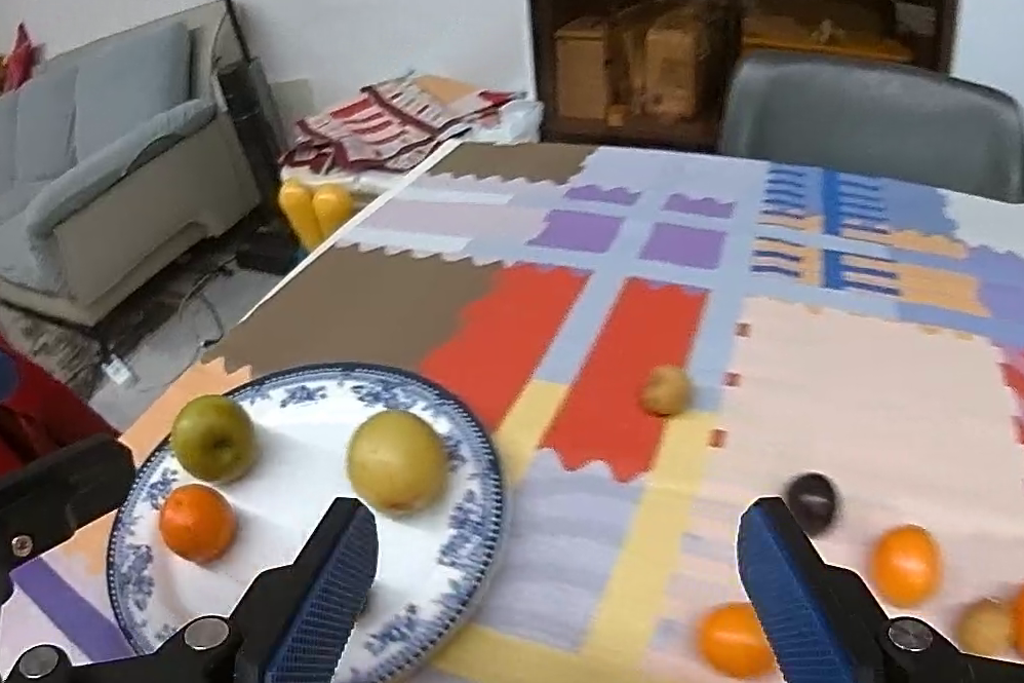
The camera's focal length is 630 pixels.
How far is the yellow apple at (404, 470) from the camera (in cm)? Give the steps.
True span ~ 5.0 cm
Opposite edges: (360, 426), (436, 502)
Span in pixels = sqrt((436 - 360)**2 + (502 - 426)**2) = 107 px
Depth = focal length * true span / span in pixels = 630 * 5.0 / 107 = 29.4 cm
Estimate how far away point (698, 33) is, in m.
1.204
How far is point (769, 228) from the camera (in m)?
0.505
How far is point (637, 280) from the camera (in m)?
0.452
